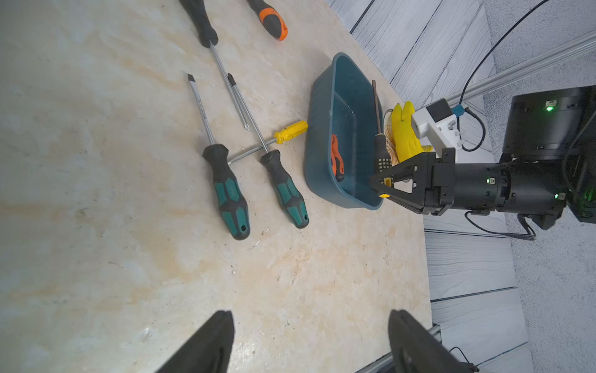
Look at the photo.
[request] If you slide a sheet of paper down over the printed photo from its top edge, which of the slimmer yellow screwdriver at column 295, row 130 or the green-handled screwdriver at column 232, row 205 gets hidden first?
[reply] the slimmer yellow screwdriver
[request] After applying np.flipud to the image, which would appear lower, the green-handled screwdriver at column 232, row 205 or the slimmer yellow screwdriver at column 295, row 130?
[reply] the slimmer yellow screwdriver
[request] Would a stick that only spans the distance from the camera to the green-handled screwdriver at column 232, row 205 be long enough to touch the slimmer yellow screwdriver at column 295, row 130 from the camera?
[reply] no
